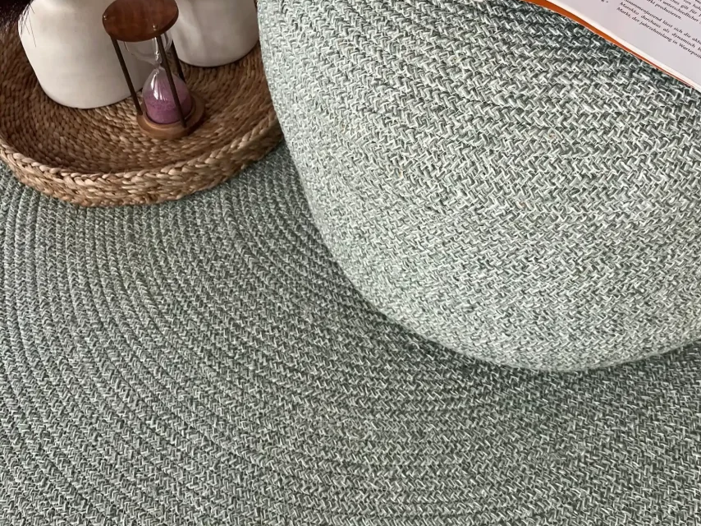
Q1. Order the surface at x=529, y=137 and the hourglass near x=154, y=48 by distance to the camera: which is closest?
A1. the surface at x=529, y=137

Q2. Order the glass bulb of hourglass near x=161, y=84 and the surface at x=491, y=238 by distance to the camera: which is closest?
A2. the surface at x=491, y=238

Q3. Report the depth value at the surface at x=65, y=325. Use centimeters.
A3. about 106.0 centimeters

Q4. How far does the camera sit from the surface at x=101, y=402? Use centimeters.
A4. about 101.6 centimeters

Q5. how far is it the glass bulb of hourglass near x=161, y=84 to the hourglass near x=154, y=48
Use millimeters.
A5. about 33 millimeters

